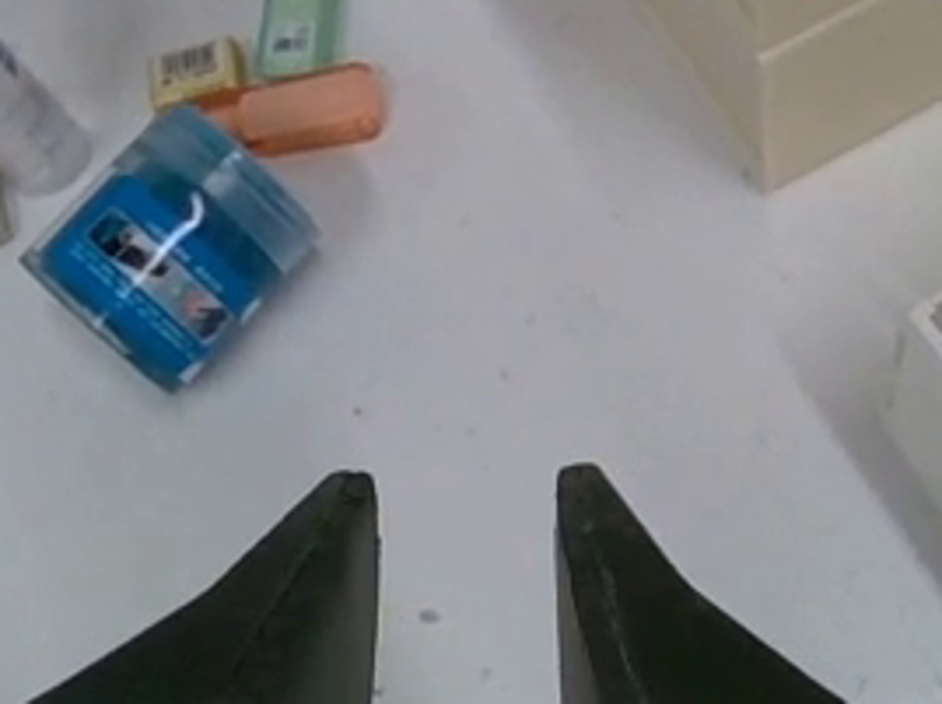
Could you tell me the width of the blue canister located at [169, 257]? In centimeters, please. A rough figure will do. 7 cm
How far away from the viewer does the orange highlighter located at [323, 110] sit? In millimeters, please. 474 mm
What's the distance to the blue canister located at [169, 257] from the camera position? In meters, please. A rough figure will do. 0.41 m
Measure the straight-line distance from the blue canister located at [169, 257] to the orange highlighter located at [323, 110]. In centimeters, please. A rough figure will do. 9 cm
